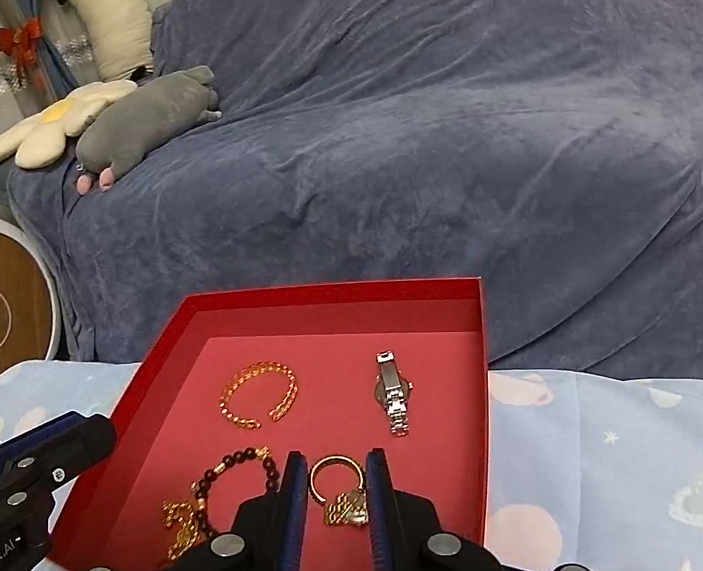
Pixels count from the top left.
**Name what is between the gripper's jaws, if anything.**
A gold-coloured ring-shaped piece of jewellery

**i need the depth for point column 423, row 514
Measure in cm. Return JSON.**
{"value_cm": 8.2}

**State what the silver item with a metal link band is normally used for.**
It is a wristwatch, normally used for telling the time.

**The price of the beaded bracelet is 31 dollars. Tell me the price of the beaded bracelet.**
The beaded bracelet costs 31 dollars.

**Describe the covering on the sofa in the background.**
The sofa is covered with a soft, greyish-blue plush fabric.

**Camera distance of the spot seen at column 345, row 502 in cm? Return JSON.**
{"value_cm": 21.2}

